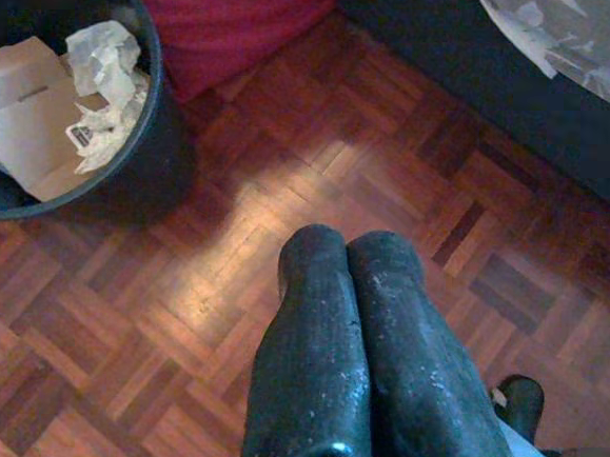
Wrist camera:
* **distance from camera to the parquet floor at pixel 291,186:** 27.1 in.
* **nearer to lens (the spot at 106,82 / the spot at 25,294):** The spot at 106,82.
* **d(the spot at 359,191, the parquet floor at pixel 291,186):** 4.4 in.
* **the spot at 388,157 camera range:** 27.5 in.
* **the spot at 106,82 distance from the spot at 230,210:** 9.8 in.
* **the spot at 359,191 depth from viewpoint:** 27.1 in.
